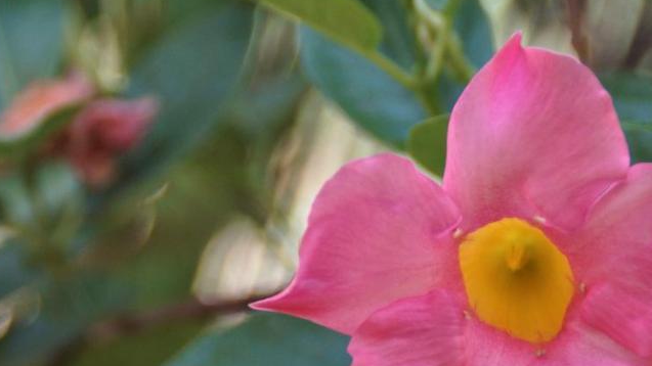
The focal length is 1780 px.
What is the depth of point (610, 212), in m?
0.263
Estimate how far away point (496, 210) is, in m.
0.271
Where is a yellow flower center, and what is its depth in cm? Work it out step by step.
Pixel: (516, 279)
Edges: (480, 228), (557, 333)
Span in pixels = √((557 − 480)² + (333 − 228)²) = 130 px
Real span ≈ 2.1 cm
Depth = focal length × real span ÷ span in pixels = 1780 × 2.1 ÷ 130 = 28.8 cm
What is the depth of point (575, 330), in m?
0.275
